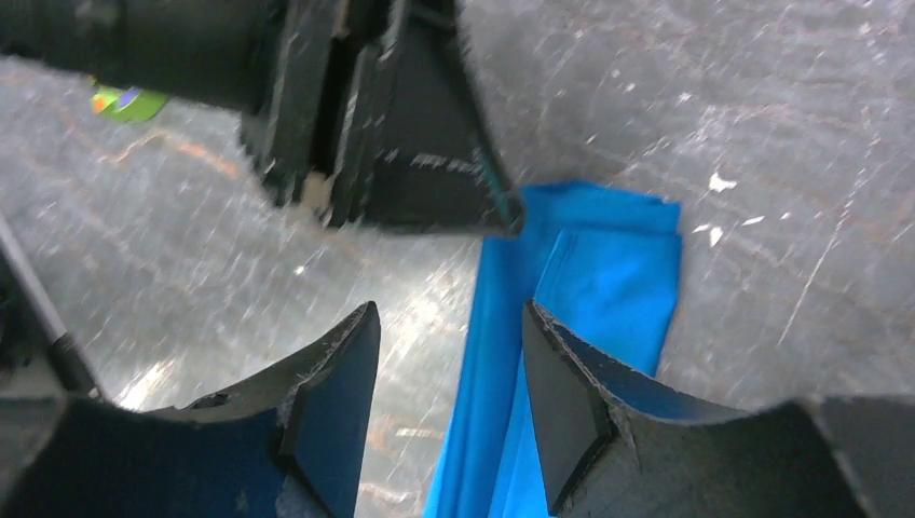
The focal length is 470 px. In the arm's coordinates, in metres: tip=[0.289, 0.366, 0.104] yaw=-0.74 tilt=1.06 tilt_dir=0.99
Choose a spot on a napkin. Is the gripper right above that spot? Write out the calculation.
Napkin: pixel (584, 292)
Spot straight below the gripper: (493, 319)
Offset right in the picture ≈ 0.042 m
Offset up in the picture ≈ 0.012 m
Picture right, in the arm's axes = (cos(yaw), sin(yaw)) = (cos(-0.74), sin(-0.74)) = (0.738, -0.674)
Picture up, in the arm's axes = (-sin(yaw), cos(yaw)) = (0.674, 0.738)
Move = offset right · picture right + offset up · picture up = 0.042 · (0.738, -0.674) + 0.012 · (0.674, 0.738) = (0.039, -0.019) m
Goal = tip + move = (0.289, 0.366) + (0.039, -0.019) = (0.328, 0.347) m
Length of the move = √(0.039² + (-0.019)²) = 0.043 m
Lined up (within 0.02 m)? 0.043 ≥ 0.02, so no
